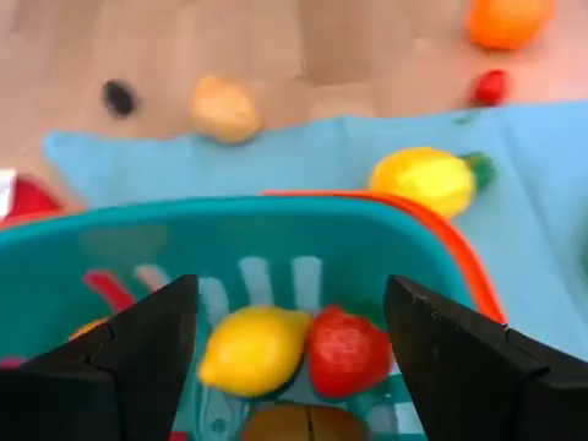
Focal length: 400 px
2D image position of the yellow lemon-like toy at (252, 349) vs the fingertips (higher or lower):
Lower.
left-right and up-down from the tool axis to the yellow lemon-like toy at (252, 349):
Left 0.5 inches and down 2.6 inches.
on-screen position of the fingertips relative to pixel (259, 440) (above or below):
Above.
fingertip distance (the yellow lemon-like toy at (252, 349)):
3.6 inches.
